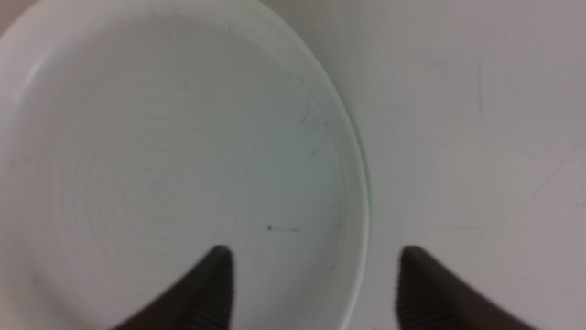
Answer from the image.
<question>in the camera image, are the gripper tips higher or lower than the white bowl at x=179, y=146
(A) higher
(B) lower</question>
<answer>B</answer>
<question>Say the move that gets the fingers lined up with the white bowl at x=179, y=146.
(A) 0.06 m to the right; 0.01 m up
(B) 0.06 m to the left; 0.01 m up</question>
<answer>B</answer>
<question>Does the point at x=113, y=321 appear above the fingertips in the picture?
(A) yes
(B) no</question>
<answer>B</answer>
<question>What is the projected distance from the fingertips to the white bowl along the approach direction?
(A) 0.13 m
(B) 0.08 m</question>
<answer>B</answer>
